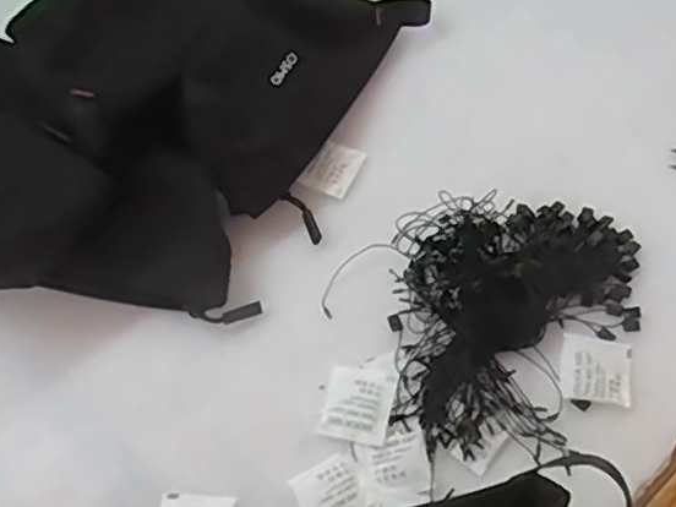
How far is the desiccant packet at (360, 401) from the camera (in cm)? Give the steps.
Opposite edges: (365, 368), (348, 441)
Physical size: about 4.2 cm
Size in the image = sqrt((365 - 348)^2 + (441 - 368)^2) = 75 px
Focal length: about 750 px
Distance = focal length * physical size / size in the image = 750 * 4.2 / 75 = 42.0 cm
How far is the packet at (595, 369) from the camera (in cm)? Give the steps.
Opposite edges: (595, 337), (595, 402)
Physical size: about 3.8 cm
Size in the image = 402 - 337 = 65 px
Distance = focal length * physical size / size in the image = 750 * 3.8 / 65 = 43.8 cm
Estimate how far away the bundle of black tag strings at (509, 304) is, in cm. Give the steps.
Opposite edges: (467, 196), (467, 454)
Physical size: about 15.2 cm
Size in the image = 454 - 196 = 258 px
Distance = focal length * physical size / size in the image = 750 * 15.2 / 258 = 44.2 cm
